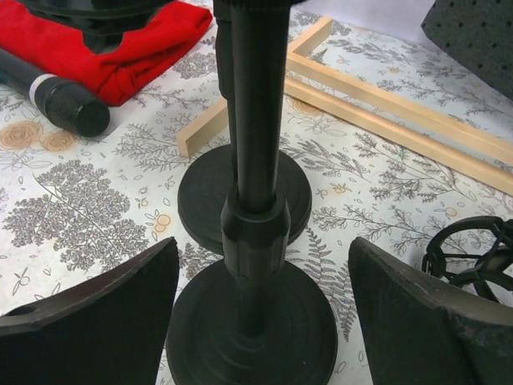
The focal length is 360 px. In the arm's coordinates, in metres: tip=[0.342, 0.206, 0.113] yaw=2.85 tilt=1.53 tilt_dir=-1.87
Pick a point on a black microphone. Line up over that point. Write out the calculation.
Black microphone: at (76, 111)
Going straight down, the gripper lands at: (260, 318)
Gap right in the picture ≈ -0.158 m
Gap up in the picture ≈ 0.171 m
Picture right, in the arm's axes = (cos(yaw), sin(yaw)) = (cos(2.85), sin(2.85)) = (-0.958, 0.287)
Picture up, in the arm's axes = (-sin(yaw), cos(yaw)) = (-0.287, -0.958)
Move = gap right × picture right + gap up × picture up = -0.158 × (-0.958, 0.287) + 0.171 × (-0.287, -0.958) = (0.102, -0.209) m
New position = tip + move = (0.342, 0.206) + (0.102, -0.209) = (0.444, -0.003) m
Length of the move = √(0.102² + (-0.209)²) = 0.233 m
Lined up already (within 0.02 m)? 0.233 ≥ 0.02, so no
